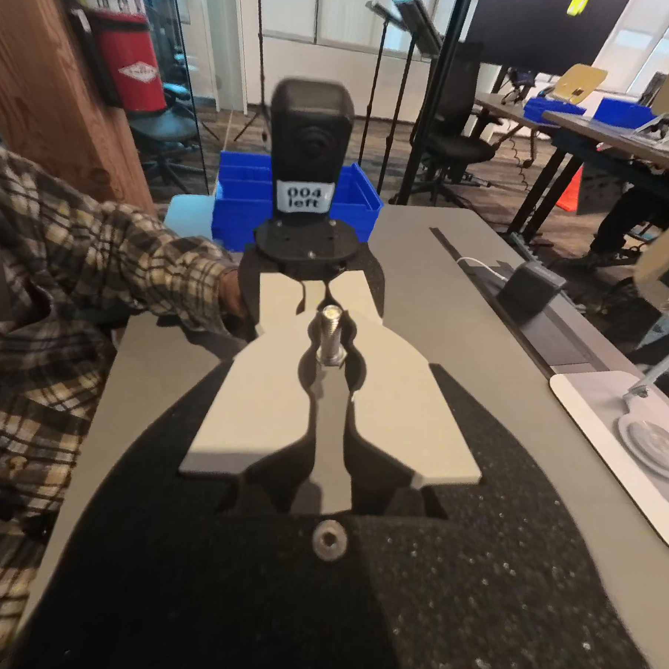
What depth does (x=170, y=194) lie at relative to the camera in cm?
218.6

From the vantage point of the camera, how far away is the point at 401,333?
46.3 cm

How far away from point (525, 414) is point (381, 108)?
5.395 metres

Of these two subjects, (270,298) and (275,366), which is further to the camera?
(270,298)

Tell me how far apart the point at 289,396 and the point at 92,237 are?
392 millimetres

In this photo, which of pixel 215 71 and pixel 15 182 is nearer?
pixel 15 182

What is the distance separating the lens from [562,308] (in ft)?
1.858

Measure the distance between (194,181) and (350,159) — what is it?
1.718 m

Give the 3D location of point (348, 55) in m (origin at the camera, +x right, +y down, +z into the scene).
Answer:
(0.185, -3.750, 3.985)

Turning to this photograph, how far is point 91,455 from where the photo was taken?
288 millimetres

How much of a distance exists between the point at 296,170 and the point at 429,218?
0.658 meters

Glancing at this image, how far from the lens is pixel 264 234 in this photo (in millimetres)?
209

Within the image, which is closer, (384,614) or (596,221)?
(384,614)

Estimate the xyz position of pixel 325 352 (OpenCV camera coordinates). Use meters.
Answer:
(-0.005, 0.009, 0.153)

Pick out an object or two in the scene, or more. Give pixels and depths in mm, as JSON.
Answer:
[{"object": "threaded shaft", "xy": [330, 338], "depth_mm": 145}, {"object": "black box", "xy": [530, 286], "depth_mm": 529}]

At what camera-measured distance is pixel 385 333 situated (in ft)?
0.358

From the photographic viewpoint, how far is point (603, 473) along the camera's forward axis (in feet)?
1.145

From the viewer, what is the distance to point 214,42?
3.433 meters
